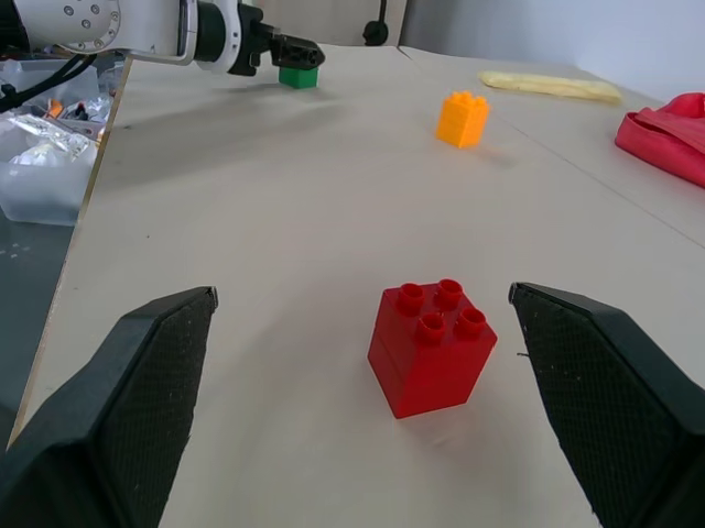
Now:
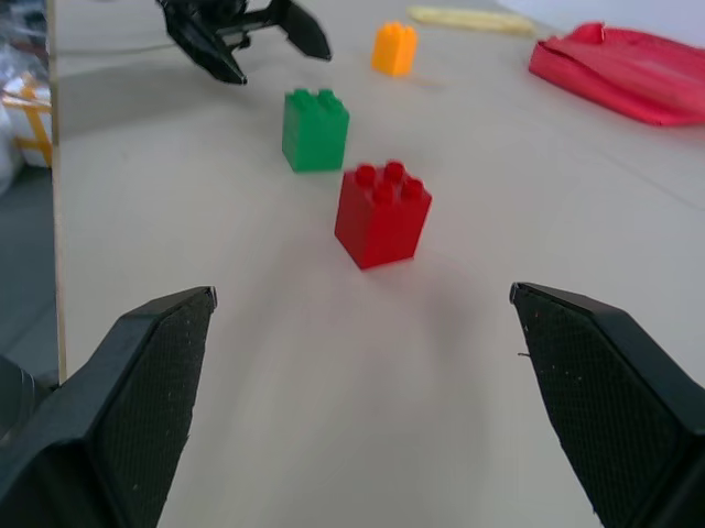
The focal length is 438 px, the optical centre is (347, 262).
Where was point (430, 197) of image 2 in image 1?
[494, 336]
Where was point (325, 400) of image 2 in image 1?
out of view
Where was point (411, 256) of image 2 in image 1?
[464, 403]
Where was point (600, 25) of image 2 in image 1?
[702, 98]
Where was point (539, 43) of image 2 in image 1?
[628, 115]
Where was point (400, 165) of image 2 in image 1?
[457, 285]
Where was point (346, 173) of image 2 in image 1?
[386, 291]
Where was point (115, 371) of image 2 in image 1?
on the gripper
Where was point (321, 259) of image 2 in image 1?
[346, 394]
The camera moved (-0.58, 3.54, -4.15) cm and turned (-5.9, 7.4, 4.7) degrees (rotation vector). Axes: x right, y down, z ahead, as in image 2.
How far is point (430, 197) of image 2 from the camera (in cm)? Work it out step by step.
Same point in image 1: (494, 336)
Lens distortion: small
With the camera's turn undone = (494, 336) rotated by (5.9, -7.4, -4.7) degrees = (436, 279)
Disparity in y = 279 - 197 = 82 px
Pixels from centre = 279 - 262 = 17 px
Depth = (focal length * move down - pixels from centre * move ahead) / disparity = (438 * 3.54 - 17 * (-4.15)) / 82 = (1550.52 - (-70.55)) / 82 = 1621.07 / 82 = 19.8 cm
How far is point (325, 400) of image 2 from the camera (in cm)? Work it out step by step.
Same point in image 1: out of view, so can't triangulate
Depth ~ 15.4 cm
